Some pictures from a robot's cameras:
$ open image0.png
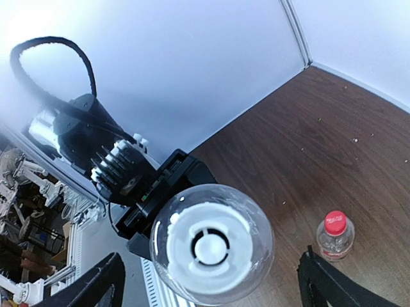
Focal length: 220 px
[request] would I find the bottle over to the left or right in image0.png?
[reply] Right
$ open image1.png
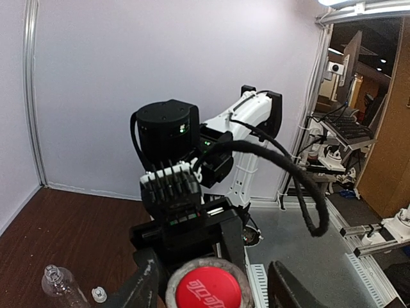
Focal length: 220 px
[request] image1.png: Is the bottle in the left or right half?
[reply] Left
